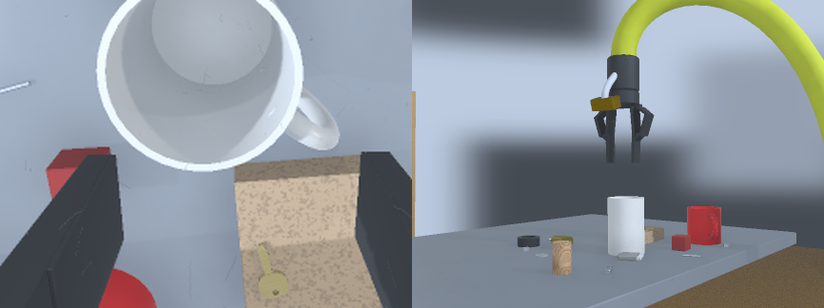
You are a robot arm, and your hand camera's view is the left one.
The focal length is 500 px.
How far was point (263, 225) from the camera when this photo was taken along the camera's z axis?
0.983 ft

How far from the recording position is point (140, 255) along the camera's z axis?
0.34 m

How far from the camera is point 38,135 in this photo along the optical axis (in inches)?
12.26

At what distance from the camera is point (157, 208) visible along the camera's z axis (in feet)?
1.08

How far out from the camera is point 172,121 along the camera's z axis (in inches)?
8.81
